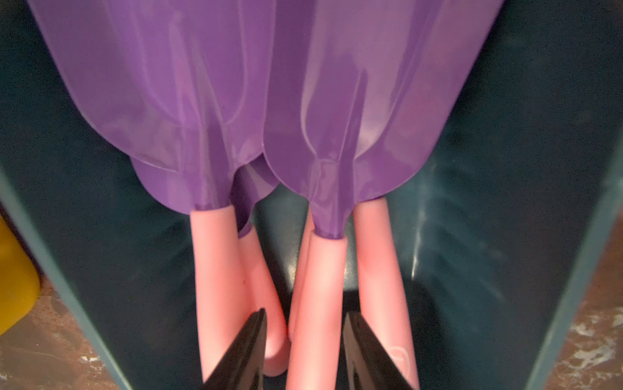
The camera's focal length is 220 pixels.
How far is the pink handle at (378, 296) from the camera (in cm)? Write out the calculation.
Real size ≈ 2.1 cm
Endpoints: (360, 300), (404, 292)
Size in the image = sqrt((404 - 360)^2 + (300 - 292)^2) = 45 px
Distance = focal length * real size / size in the image = 220 * 2.1 / 45 = 10.3 cm
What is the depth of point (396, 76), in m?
0.076
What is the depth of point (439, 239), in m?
0.119
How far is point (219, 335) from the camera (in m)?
0.088
